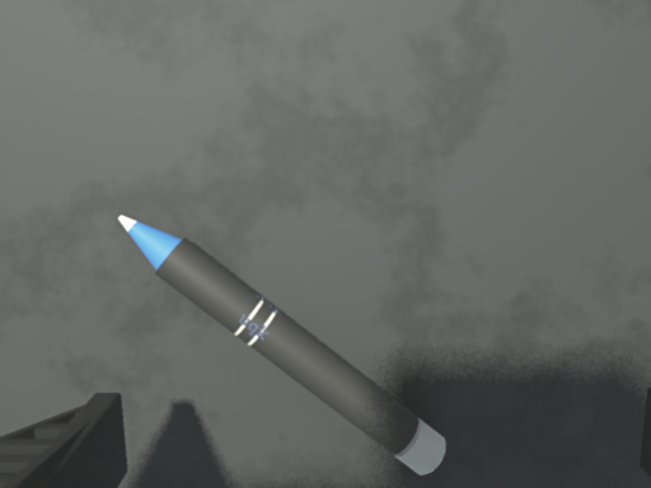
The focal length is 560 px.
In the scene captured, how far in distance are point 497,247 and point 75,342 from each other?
106 mm

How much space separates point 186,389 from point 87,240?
0.144 feet

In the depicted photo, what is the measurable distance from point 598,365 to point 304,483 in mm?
80

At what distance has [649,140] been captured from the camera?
12.9cm

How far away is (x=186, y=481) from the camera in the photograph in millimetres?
144

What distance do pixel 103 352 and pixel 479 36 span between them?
0.384ft

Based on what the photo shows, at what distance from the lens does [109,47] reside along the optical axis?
12.7 centimetres

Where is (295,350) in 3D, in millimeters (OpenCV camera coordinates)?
(-7, 24, 127)

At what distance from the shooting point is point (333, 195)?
132 mm

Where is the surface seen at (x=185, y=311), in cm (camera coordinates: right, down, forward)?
(-3.4, 1.7, 13.7)

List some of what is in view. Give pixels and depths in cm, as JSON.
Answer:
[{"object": "pen", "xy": [289, 347], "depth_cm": 12.7}]

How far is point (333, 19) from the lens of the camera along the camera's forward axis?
0.12 metres

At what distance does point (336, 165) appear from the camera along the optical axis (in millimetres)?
131

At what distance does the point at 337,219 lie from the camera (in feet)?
0.44

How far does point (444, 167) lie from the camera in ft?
0.43
